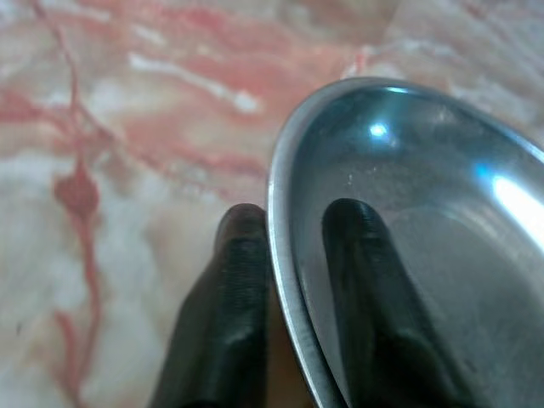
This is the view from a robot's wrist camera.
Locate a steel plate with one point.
(407, 221)
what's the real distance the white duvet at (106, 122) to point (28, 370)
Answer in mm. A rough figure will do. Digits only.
Not in this picture
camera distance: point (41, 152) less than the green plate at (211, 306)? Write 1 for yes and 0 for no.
No green plate visible
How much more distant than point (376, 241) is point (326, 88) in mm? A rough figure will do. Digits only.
57
